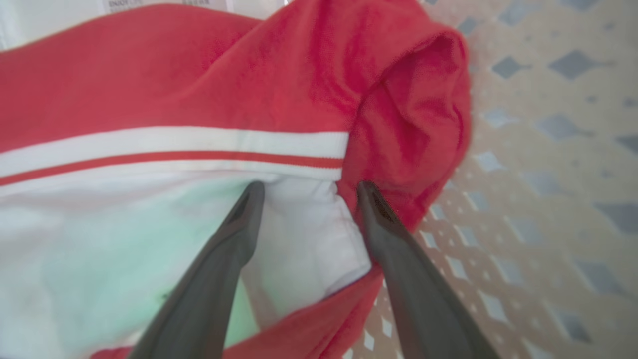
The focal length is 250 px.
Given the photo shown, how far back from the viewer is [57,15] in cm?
11.5
